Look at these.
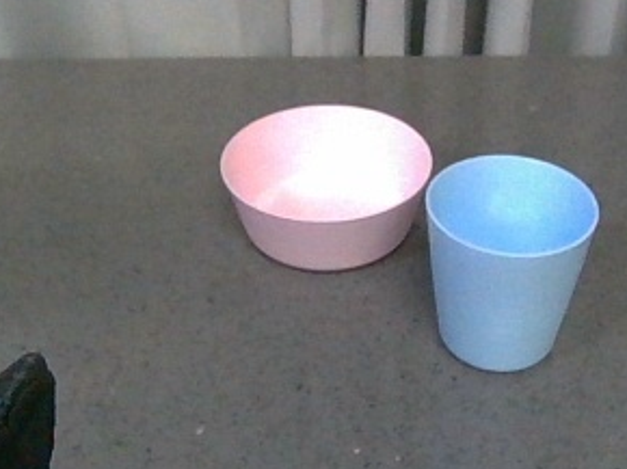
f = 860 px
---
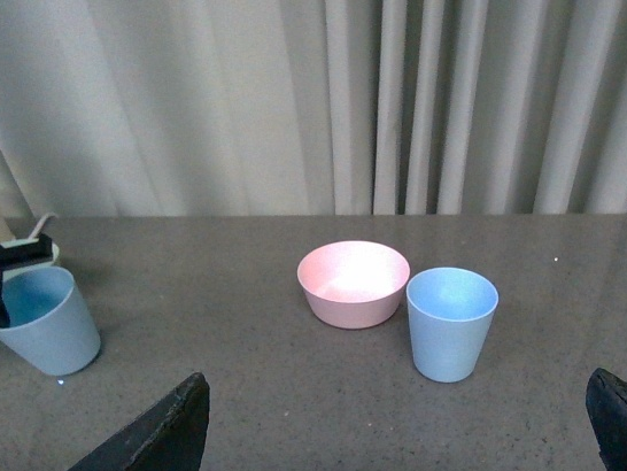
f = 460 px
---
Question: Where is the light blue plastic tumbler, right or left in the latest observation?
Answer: Right

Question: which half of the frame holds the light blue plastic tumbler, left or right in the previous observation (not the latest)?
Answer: Right

